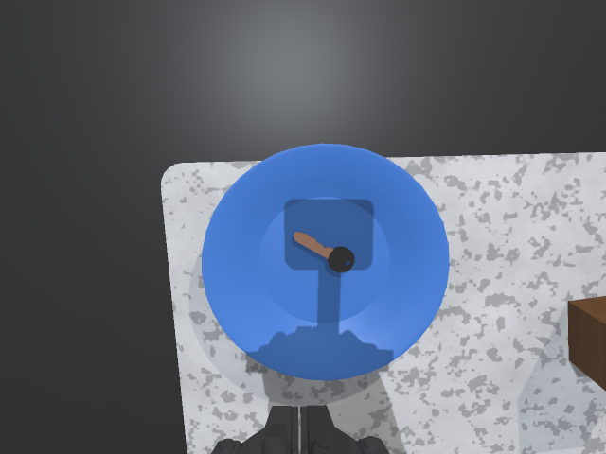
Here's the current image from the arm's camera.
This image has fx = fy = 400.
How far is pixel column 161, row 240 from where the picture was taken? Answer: 30.1 cm, roughly.
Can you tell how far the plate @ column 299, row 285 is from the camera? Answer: Its depth is about 30.3 cm.
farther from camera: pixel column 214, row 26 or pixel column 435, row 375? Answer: Pixel column 435, row 375, I'd say.
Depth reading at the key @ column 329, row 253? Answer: I'd say 29.5 cm.
